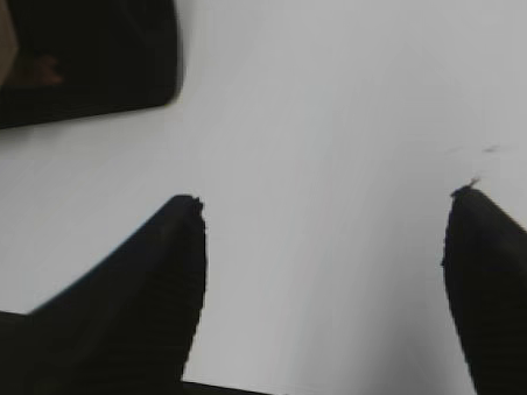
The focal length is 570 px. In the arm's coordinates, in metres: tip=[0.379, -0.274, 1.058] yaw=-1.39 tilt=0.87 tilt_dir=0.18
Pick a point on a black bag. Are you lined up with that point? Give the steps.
Black bag: pixel (77, 1)
Going straight down, the gripper lands at: (324, 341)
Error right in the picture ≈ -0.140 m
Error up in the picture ≈ 0.175 m
Picture right, in the arm's axes = (cos(yaw), sin(yaw)) = (cos(-1.39), sin(-1.39)) = (0.180, -0.984)
Picture up, in the arm's axes = (-sin(yaw), cos(yaw)) = (0.984, 0.180)
Move = error right × picture right + error up × picture up = -0.140 × (0.180, -0.984) + 0.175 × (0.984, 0.180) = (0.147, 0.169) m
New position = tip + move = (0.379, -0.274) + (0.147, 0.169) = (0.526, -0.105) m
Length of the move = √(0.147² + 0.169²) = 0.224 m
Lined up (within 0.02 m)? 0.224 ≥ 0.02, so no
